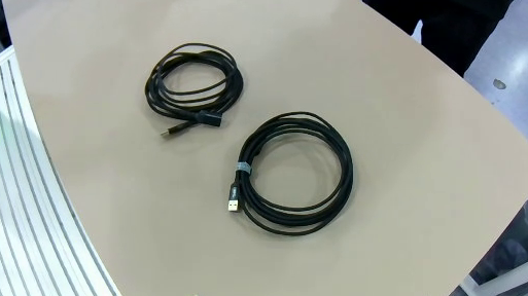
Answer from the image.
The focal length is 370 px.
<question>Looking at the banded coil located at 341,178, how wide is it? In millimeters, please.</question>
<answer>142 millimeters</answer>
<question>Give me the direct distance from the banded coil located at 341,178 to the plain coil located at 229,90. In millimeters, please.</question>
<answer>206 millimeters</answer>
